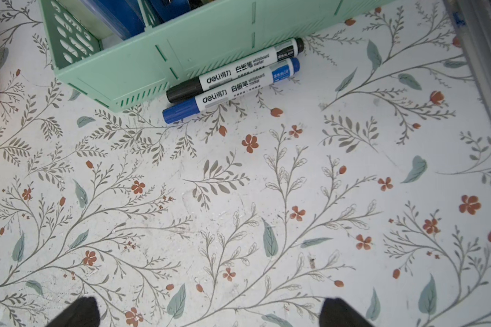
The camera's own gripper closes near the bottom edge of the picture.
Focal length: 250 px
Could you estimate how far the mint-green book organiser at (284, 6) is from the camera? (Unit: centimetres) 20.1
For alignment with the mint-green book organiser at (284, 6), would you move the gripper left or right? right
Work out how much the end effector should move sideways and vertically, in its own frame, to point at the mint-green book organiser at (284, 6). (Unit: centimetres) right: 5.8, up: 11.0
